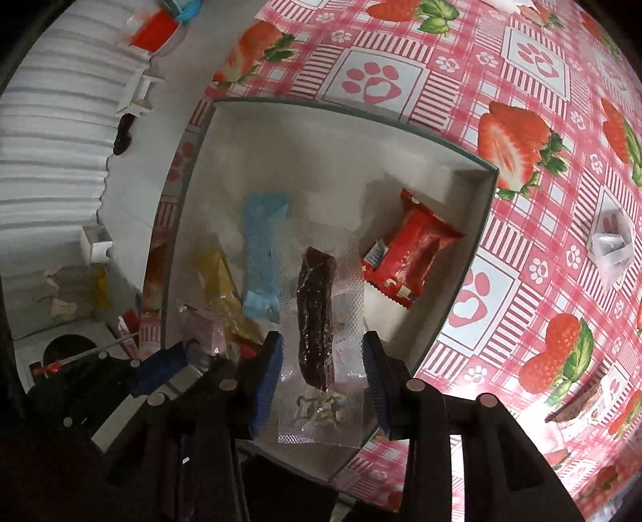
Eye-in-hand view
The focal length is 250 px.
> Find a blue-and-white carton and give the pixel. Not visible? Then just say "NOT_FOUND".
NOT_FOUND
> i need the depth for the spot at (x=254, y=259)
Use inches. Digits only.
6.7
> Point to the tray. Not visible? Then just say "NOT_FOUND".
(x=473, y=241)
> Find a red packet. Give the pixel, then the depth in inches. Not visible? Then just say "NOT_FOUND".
(x=405, y=253), 5.3 inches
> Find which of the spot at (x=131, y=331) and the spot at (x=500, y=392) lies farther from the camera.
spot at (x=131, y=331)
